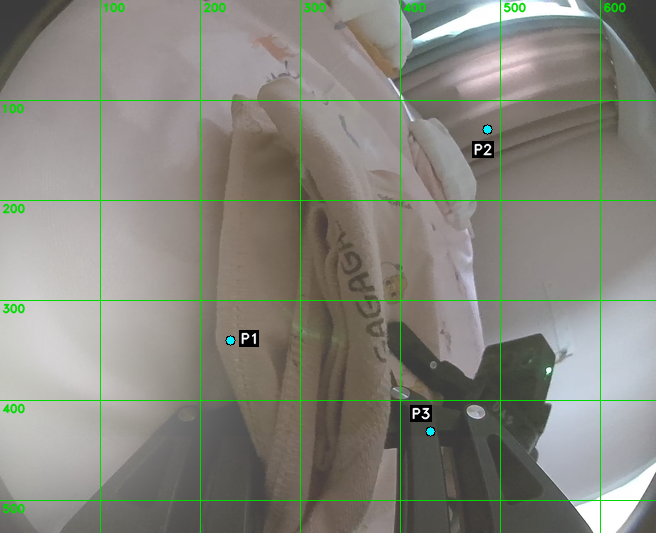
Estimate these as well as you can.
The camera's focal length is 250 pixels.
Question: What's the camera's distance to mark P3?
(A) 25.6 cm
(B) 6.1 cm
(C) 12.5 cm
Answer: B

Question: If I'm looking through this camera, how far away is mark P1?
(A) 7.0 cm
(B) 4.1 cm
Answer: A

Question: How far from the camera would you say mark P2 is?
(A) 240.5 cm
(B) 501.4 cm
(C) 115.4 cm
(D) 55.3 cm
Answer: C

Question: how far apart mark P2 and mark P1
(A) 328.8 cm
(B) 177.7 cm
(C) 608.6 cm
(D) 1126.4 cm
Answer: B

